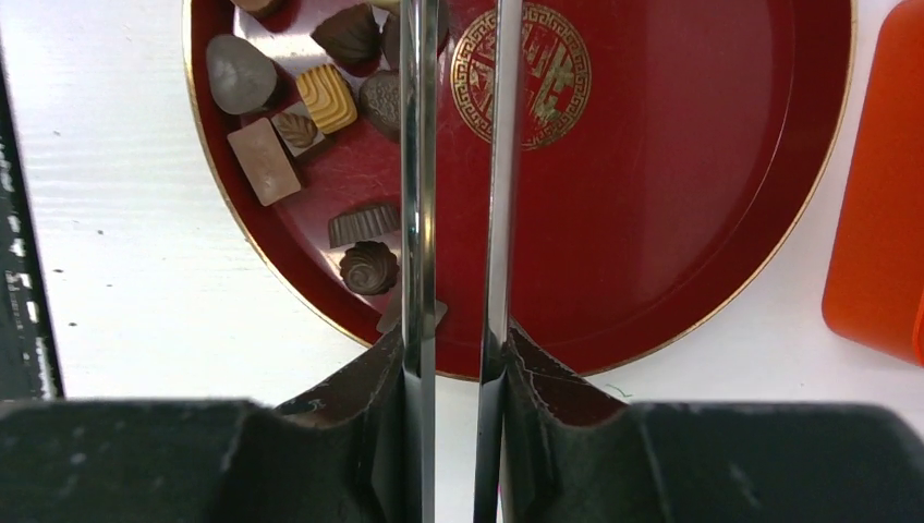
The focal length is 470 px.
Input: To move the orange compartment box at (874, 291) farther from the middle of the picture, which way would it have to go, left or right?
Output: right
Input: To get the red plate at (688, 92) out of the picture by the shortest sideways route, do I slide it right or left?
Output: right
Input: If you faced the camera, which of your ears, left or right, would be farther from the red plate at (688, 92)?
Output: right
